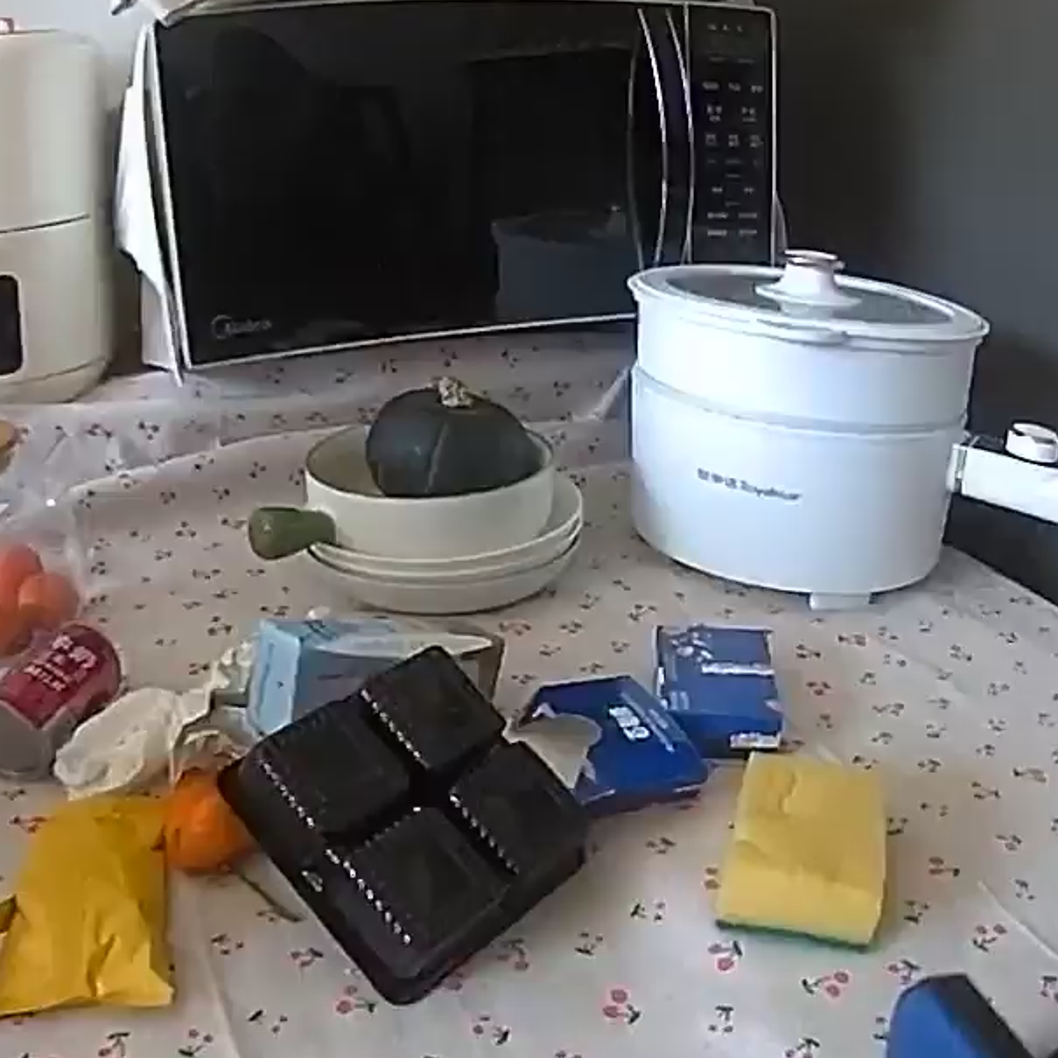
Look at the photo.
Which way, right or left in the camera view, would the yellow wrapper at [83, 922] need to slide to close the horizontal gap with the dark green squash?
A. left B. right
B. right
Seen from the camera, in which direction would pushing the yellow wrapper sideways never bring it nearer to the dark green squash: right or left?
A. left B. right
A. left
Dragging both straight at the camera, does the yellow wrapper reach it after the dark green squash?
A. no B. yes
A. no
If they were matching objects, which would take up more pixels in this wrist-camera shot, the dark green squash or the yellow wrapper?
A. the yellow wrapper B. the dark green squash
A. the yellow wrapper
